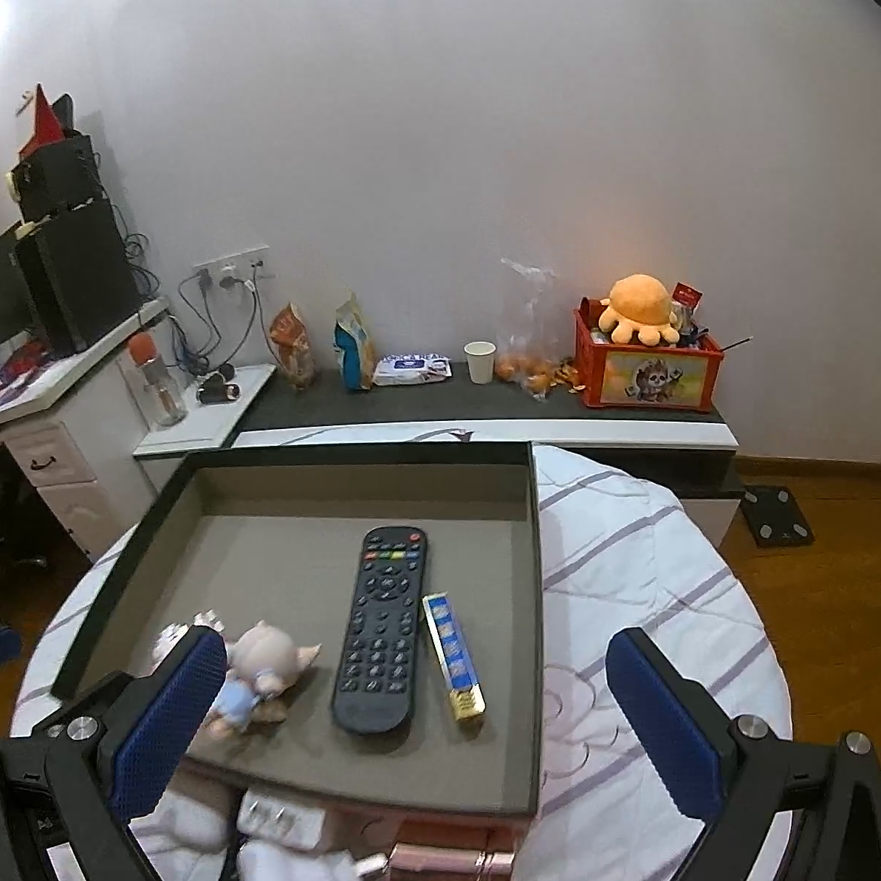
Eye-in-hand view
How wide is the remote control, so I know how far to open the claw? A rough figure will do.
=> Maybe 4 cm.
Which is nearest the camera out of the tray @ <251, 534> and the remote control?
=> The remote control is closer.
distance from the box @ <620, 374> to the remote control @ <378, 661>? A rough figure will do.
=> It comes to 88 cm.
